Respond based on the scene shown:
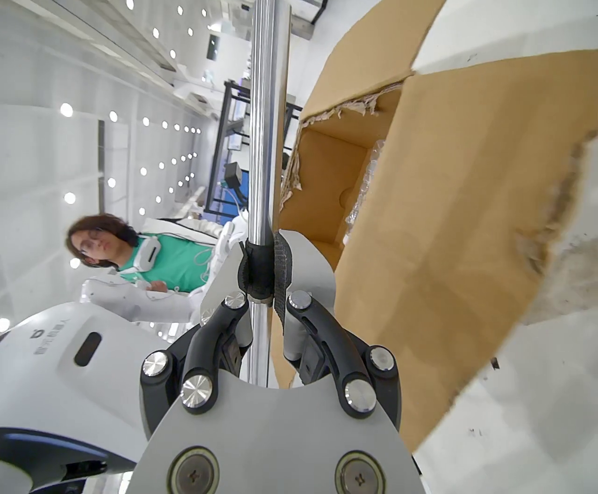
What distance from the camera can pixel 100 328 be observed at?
1.327ft

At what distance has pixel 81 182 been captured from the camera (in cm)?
435.3

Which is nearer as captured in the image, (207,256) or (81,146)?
(207,256)

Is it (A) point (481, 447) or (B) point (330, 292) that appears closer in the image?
(B) point (330, 292)

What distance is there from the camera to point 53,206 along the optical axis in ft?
12.951

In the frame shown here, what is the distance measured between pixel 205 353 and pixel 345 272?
154 mm

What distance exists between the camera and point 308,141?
16.67 inches

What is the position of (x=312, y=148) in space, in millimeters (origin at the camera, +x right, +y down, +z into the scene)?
(59, -184, 431)

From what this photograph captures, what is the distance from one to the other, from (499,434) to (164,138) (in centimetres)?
725.9

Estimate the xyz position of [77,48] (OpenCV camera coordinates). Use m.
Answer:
(-3.445, -3.366, 3.507)

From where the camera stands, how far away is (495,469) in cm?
16.8

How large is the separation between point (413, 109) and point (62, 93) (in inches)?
220.68

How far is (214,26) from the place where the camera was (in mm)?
4824

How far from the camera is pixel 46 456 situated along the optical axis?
27.3 centimetres

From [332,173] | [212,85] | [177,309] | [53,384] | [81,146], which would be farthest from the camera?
[212,85]

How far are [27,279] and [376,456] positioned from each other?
5731 mm

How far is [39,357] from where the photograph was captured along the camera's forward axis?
30.9cm
